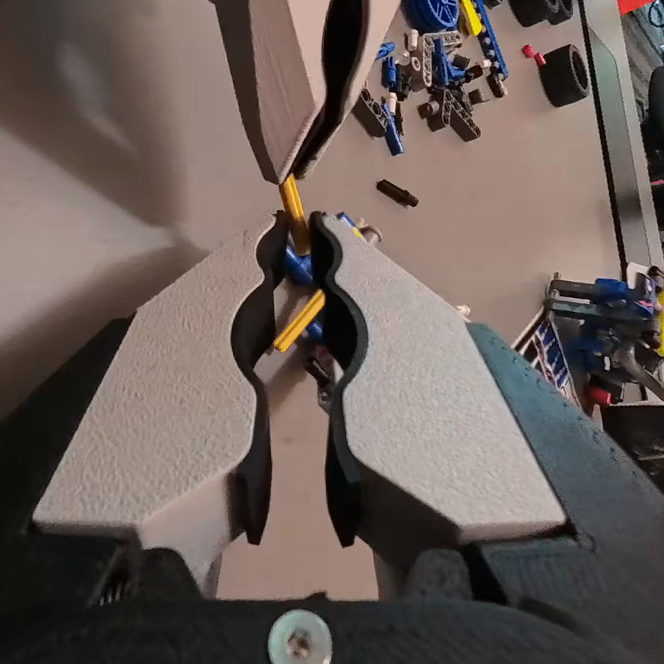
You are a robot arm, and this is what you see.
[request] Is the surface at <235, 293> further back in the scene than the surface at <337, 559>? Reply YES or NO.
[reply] NO
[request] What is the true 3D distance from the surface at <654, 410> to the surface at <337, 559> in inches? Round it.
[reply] 11 in
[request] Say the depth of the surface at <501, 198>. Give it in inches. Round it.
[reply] 13 in
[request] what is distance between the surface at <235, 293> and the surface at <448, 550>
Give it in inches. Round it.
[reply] 2 in
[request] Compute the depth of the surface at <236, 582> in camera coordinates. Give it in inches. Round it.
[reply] 6 in
